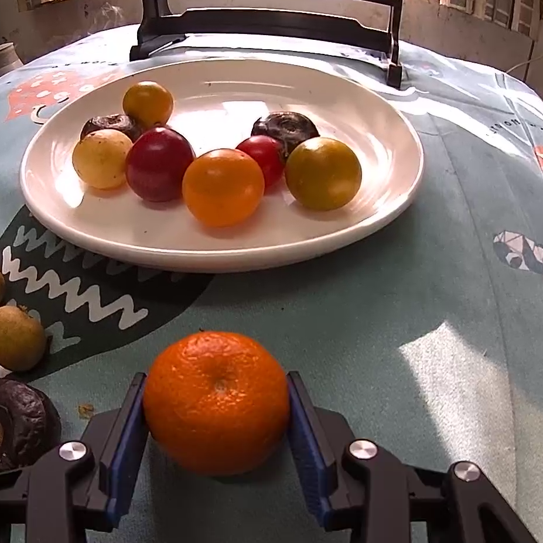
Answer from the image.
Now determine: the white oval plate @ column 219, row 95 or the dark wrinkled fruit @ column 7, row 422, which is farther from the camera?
the white oval plate
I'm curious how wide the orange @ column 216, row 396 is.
4.2cm
